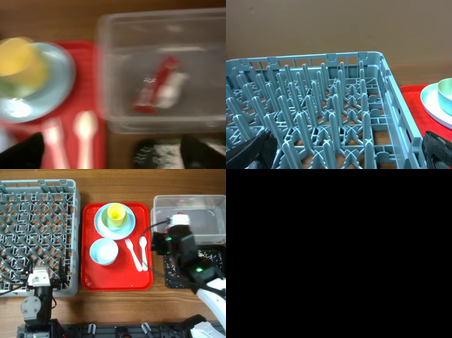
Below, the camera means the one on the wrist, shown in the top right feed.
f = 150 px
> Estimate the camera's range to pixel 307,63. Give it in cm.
49.4 centimetres
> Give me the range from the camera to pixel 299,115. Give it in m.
0.238 metres
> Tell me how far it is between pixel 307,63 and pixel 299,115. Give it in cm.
28.4 centimetres
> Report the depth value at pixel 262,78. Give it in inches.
17.4 inches
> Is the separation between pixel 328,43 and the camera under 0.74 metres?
Yes
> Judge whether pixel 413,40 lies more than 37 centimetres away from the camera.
Yes
